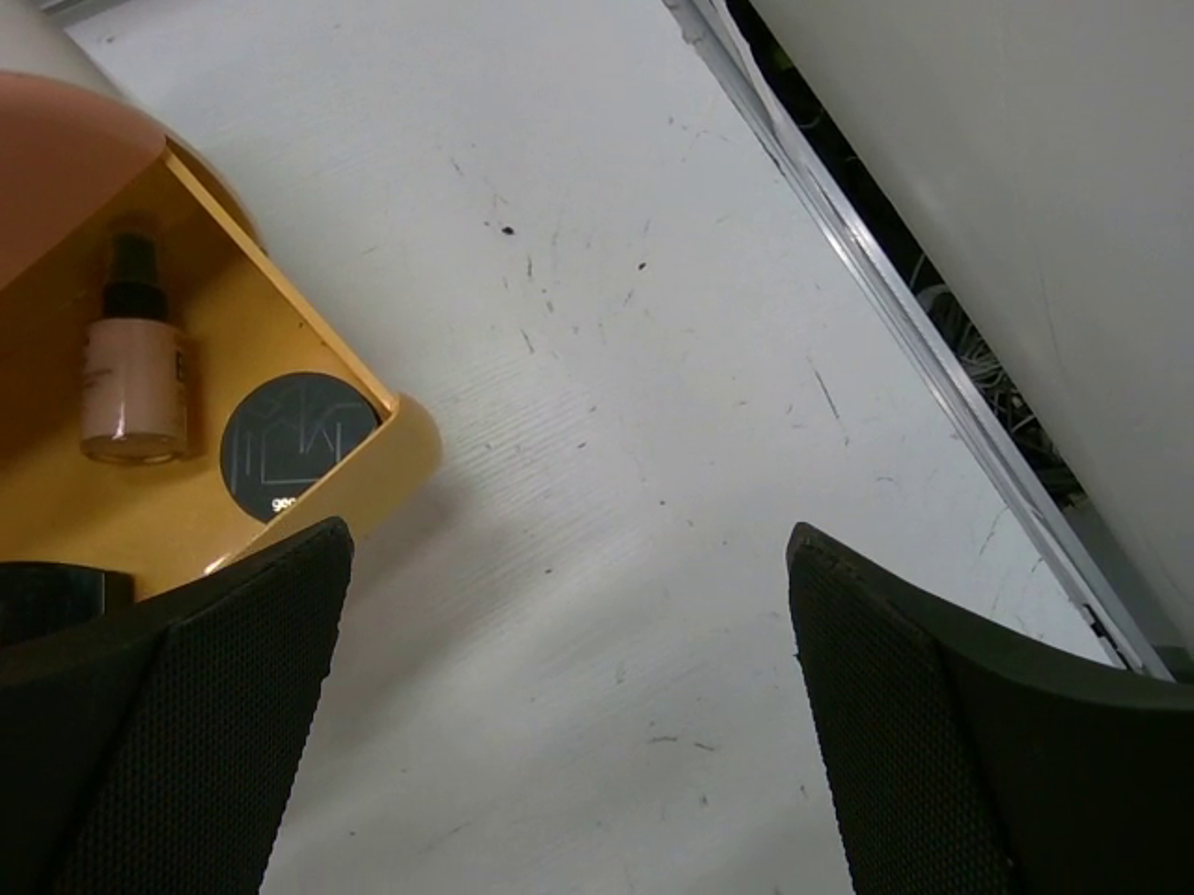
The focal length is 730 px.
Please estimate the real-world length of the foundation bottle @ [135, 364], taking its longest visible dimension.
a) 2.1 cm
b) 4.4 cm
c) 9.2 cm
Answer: c
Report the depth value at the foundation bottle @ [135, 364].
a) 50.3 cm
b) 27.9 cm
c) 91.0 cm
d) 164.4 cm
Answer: b
